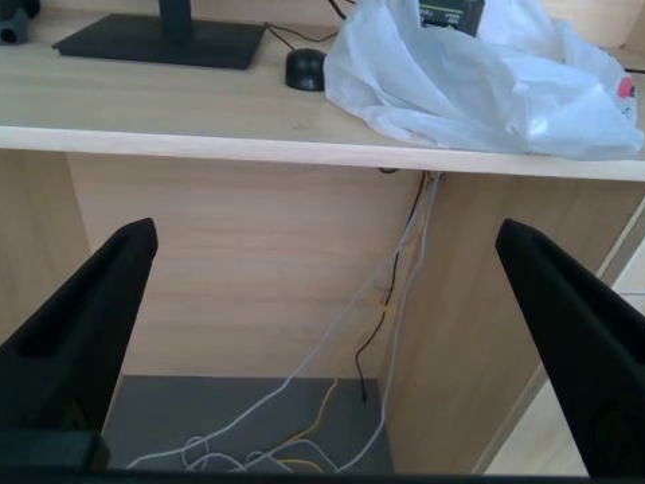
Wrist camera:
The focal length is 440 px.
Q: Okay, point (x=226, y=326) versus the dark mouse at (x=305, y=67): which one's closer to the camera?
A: the dark mouse at (x=305, y=67)
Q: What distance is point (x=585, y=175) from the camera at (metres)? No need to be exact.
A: about 0.38 m
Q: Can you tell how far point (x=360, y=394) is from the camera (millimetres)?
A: about 1218 mm
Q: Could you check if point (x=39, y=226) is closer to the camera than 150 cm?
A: yes
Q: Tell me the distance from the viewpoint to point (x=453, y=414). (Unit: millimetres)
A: about 801 mm
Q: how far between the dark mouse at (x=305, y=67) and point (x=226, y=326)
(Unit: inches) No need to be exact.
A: about 32 in
